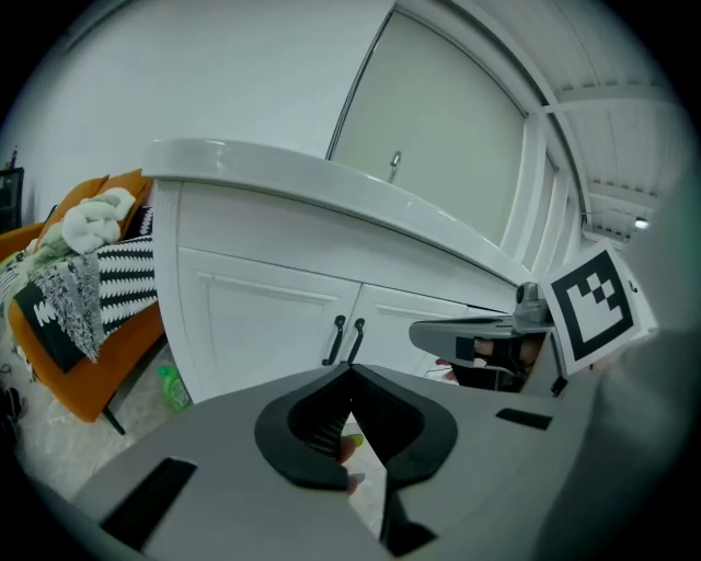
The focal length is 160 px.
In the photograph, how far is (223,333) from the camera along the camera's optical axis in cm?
24.1

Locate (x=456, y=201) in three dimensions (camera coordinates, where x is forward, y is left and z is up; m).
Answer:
(0.928, -0.719, 0.544)

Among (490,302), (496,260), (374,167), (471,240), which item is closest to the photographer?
(471,240)

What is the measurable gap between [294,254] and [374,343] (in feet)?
0.761

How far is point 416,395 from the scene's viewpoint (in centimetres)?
6.2

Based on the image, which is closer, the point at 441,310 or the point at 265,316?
the point at 265,316

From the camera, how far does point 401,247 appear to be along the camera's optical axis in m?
0.255

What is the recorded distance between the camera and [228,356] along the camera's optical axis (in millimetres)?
260

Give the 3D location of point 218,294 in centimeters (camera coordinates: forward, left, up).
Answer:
(21.6, 20.0, -1.9)

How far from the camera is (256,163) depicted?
13.8cm

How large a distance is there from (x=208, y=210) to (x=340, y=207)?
17.5 cm

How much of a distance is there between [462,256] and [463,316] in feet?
0.588

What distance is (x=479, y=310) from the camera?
379 millimetres

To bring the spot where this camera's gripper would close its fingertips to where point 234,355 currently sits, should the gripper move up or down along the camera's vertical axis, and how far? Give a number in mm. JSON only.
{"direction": "down", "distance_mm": 86}

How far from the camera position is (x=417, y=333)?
15.7 cm

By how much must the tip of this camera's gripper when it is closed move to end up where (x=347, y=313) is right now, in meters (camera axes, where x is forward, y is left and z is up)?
(0.172, 0.010, -0.002)

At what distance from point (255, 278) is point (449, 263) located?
0.340 meters

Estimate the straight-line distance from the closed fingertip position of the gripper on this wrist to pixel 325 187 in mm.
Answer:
169

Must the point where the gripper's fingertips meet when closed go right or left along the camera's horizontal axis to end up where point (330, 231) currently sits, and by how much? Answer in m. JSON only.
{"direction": "left", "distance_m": 0.033}

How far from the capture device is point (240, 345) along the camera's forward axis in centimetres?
25.8

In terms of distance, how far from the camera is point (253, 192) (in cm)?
17.7

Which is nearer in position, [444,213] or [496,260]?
[444,213]

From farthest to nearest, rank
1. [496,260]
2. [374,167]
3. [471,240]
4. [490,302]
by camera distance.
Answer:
[374,167], [490,302], [496,260], [471,240]

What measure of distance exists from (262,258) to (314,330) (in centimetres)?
15.0

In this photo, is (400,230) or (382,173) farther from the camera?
(382,173)

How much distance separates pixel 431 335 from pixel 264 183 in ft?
0.745

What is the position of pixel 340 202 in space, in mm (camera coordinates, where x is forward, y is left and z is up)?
(175, 10, 90)
